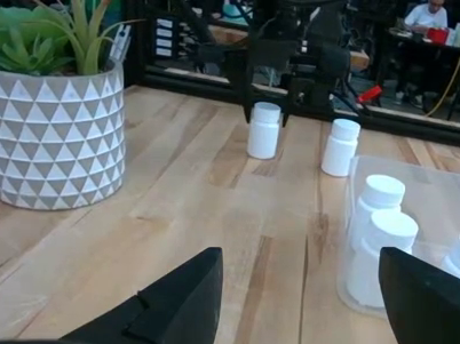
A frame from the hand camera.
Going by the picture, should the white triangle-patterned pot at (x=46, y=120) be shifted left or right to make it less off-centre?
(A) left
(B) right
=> B
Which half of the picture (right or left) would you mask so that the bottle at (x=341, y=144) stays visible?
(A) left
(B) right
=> A
